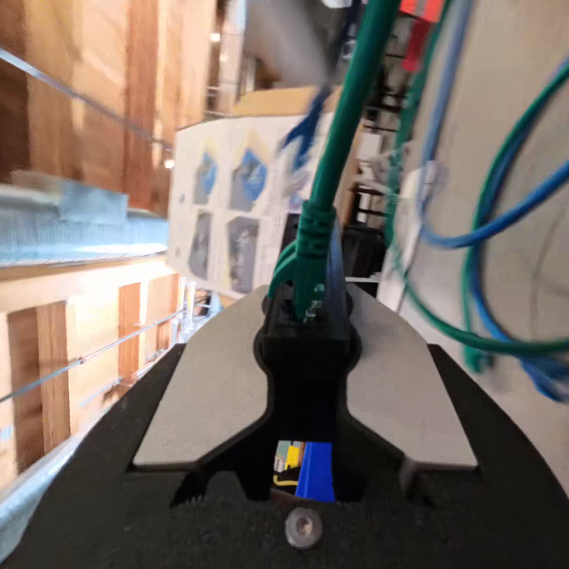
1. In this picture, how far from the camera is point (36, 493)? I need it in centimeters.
Roughly 268.1 cm from the viewpoint.
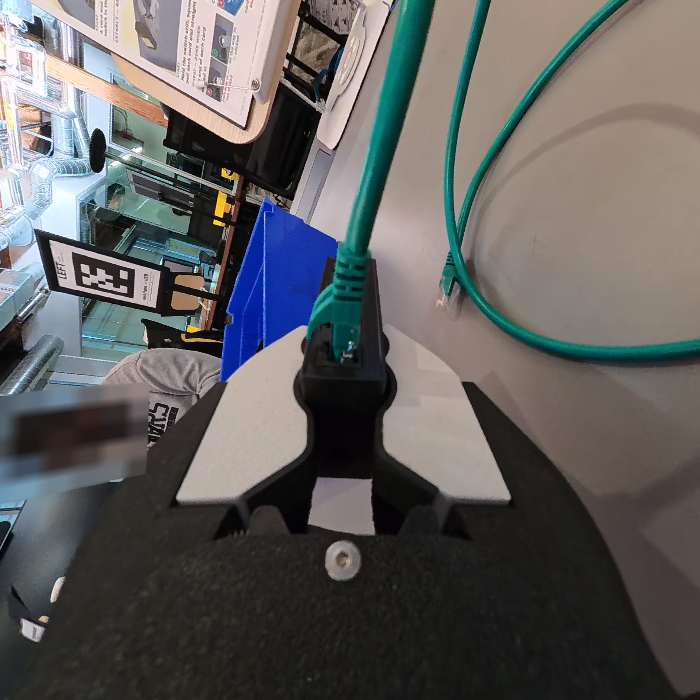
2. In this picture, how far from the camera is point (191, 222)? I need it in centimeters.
Roughly 285.4 cm from the viewpoint.
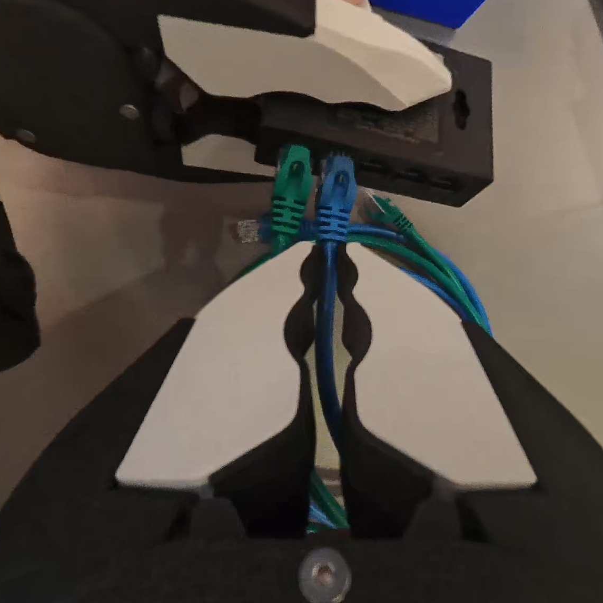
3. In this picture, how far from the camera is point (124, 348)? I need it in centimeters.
Roughly 21.5 cm from the viewpoint.
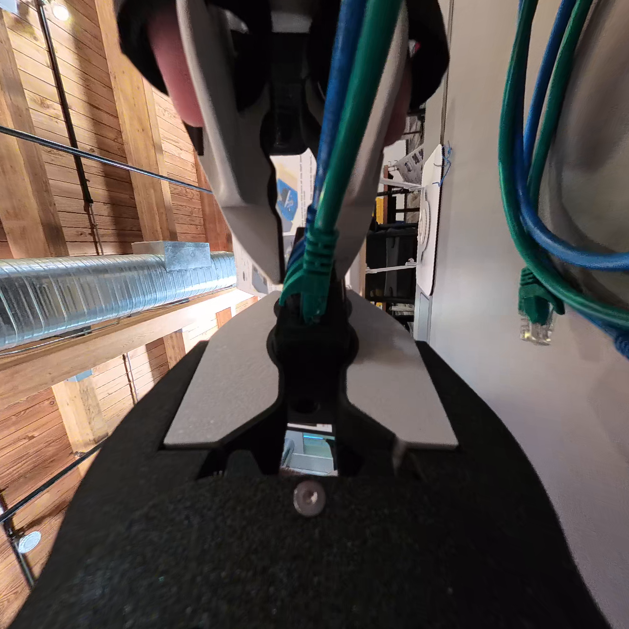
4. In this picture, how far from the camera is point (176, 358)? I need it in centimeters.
Roughly 350.7 cm from the viewpoint.
